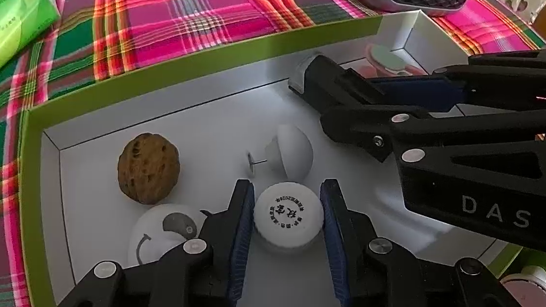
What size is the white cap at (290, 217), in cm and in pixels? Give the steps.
Physical size ≈ 2.6 cm
Opposite edges: (266, 189), (311, 241)
Size in the image = √((311 − 266)² + (241 − 189)²) = 69 px
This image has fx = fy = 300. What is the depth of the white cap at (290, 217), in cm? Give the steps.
Distance = focal length × physical size ÷ size in the image = 300 × 2.6 ÷ 69 = 11.3 cm
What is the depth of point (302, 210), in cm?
10.8
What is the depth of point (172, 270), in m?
0.066
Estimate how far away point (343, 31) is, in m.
0.167
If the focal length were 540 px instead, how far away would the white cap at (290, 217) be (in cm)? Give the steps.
Distance = focal length × physical size ÷ size in the image = 540 × 2.6 ÷ 69 = 20.3 cm
